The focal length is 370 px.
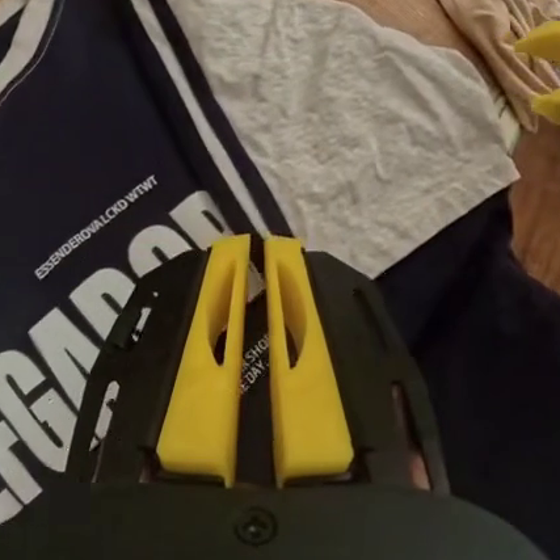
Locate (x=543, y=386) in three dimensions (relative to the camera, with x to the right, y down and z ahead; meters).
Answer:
(0.167, 0.071, 0.197)

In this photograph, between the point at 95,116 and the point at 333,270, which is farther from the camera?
the point at 95,116

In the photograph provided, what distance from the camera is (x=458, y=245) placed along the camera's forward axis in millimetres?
222

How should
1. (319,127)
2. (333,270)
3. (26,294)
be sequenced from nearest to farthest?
(333,270)
(26,294)
(319,127)

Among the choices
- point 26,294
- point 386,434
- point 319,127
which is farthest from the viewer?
point 319,127

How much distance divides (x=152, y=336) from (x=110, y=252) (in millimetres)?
116

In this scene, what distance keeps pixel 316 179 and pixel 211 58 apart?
0.105 m

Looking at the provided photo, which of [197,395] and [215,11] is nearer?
[197,395]

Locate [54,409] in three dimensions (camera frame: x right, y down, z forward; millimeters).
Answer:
(-111, 67, 158)

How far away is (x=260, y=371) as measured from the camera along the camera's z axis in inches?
7.19

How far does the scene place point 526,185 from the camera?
113.8 centimetres

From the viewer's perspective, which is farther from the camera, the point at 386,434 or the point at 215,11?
the point at 215,11

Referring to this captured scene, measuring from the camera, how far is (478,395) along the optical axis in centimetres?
19.8

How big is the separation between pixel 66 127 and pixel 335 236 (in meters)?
0.173

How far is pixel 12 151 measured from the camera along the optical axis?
17.4cm

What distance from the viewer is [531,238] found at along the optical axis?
42.71 inches

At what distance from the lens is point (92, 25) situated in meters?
0.197

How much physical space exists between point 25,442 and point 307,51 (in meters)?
0.292

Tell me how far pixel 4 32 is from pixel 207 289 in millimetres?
264

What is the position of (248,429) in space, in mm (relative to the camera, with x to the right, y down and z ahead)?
(-15, 74, 174)

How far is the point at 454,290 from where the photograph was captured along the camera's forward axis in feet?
0.703

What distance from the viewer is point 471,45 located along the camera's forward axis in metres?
0.318

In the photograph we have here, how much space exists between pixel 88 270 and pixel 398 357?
0.159 metres
